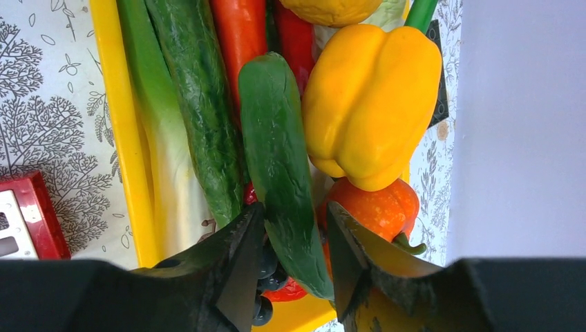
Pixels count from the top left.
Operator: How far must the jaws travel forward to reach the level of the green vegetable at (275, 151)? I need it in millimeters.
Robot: 10 mm
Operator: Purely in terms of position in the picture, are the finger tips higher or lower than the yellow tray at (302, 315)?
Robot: higher
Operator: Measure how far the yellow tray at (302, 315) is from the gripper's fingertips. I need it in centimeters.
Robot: 15.1 cm
